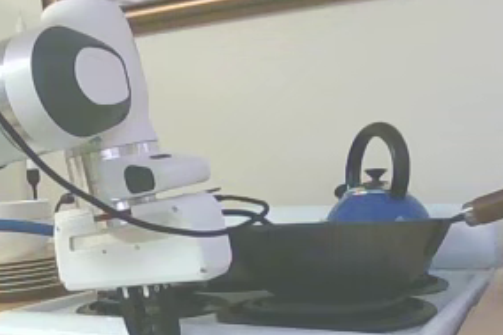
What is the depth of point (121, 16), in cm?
62.5
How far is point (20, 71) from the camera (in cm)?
50.7
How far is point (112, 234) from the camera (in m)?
0.646
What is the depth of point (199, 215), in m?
0.580
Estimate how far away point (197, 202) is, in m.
0.584
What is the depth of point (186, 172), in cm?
58.6
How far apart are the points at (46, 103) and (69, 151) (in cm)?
10.7
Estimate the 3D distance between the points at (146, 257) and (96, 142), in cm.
10.8
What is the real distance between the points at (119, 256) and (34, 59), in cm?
20.2
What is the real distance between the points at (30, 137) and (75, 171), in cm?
8.7
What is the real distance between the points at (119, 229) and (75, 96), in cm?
15.5
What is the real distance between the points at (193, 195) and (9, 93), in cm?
16.7
